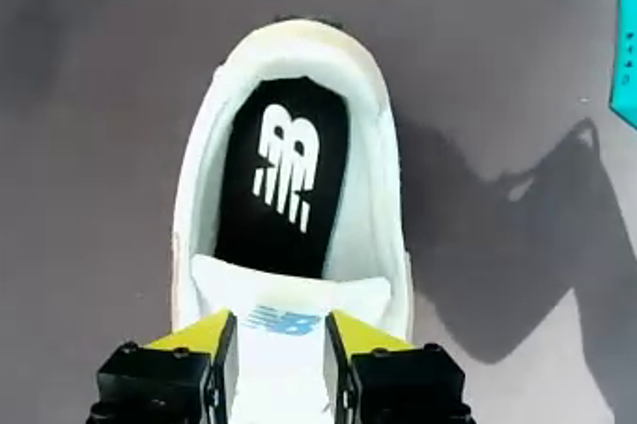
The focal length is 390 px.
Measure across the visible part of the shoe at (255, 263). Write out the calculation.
Actual size ~ 9.0 cm
Edges: (172, 263), (408, 263)
Size in pixels = 408 - 172 = 236 px
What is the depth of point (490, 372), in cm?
24.4
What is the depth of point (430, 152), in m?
0.234
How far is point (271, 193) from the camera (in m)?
0.190
